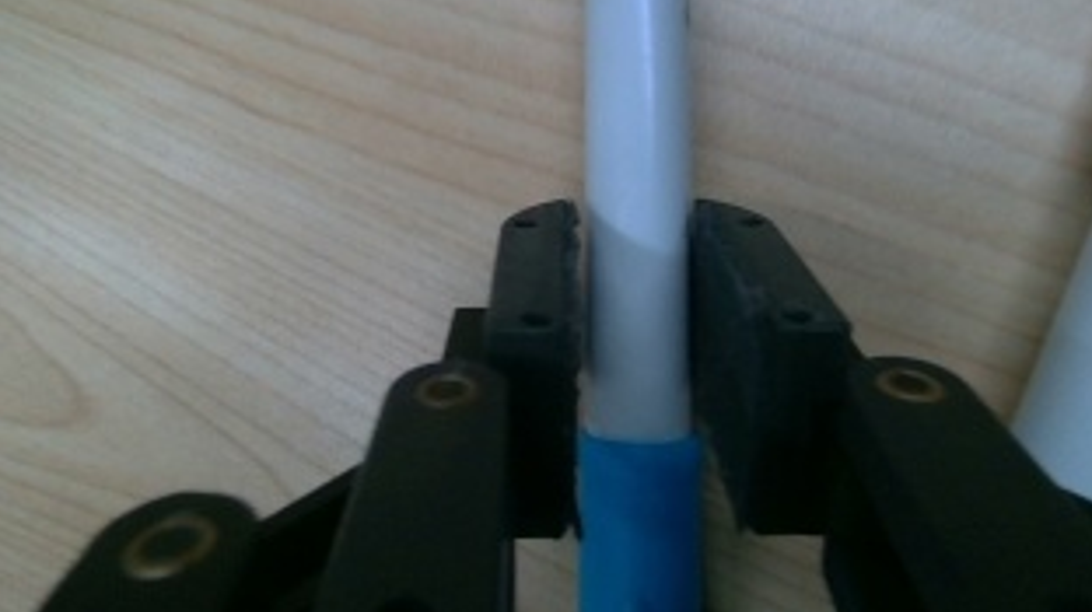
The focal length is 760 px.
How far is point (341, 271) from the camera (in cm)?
11.9
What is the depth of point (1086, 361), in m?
0.10
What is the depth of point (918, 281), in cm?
11.0
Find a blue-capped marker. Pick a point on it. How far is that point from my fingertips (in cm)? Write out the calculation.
Where the fingertips would meet: at (625, 254), depth ≈ 11.2 cm
Blue-capped marker: at (635, 445), depth ≈ 8.5 cm
Forward = object depth - fingertip depth = 8.5 - 11.2 = -2.7 cm
Right of the fingertips ≈ -0.1 cm
Down from the fingertips ≈ 2.0 cm
Straight-line distance = √(forward² + right² + down²) = √((-2.7)² + (-0.1)² + 2.0²) = 3.4 cm
